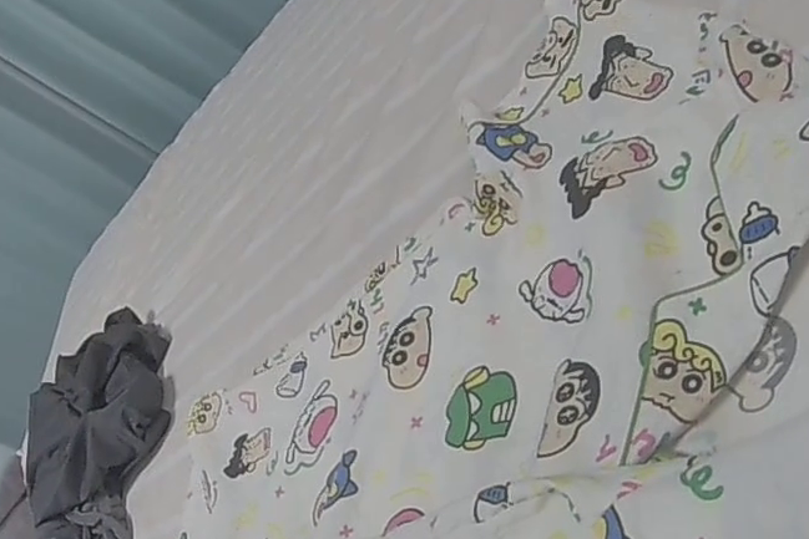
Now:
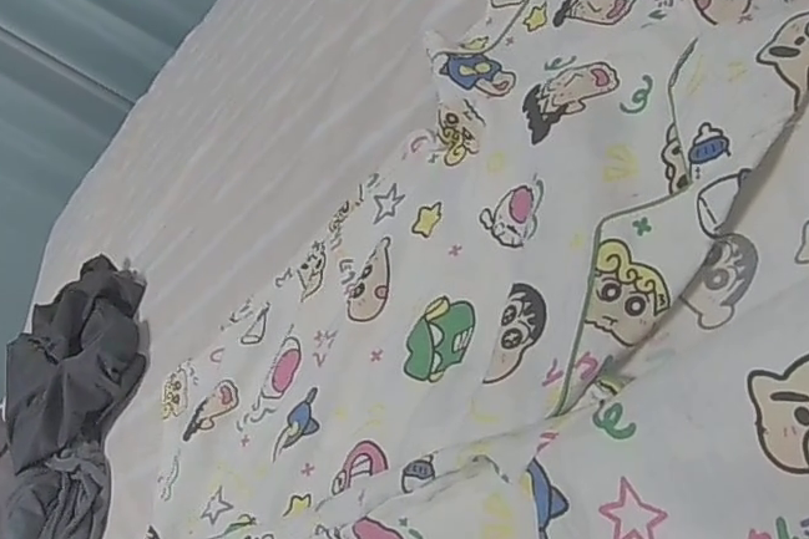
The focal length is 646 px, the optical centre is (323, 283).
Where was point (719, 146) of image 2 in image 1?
[769, 225]
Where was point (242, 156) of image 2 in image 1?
[271, 214]
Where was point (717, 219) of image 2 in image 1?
[769, 299]
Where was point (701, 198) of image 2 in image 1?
[753, 278]
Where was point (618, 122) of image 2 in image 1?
[658, 199]
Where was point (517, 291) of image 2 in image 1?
[573, 368]
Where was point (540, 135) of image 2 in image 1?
[580, 209]
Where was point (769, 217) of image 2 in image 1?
out of view
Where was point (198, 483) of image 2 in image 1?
out of view
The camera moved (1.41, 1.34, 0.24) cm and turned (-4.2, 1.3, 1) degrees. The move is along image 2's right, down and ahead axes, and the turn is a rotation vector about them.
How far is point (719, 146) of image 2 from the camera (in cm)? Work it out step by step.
Same point in image 1: (769, 225)
Lens distortion: too large to triangulate
Depth by eye ≈ 24.5 cm
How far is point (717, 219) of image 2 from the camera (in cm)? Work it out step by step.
Same point in image 1: (769, 299)
Lens distortion: too large to triangulate
Depth by eye ≈ 24.0 cm
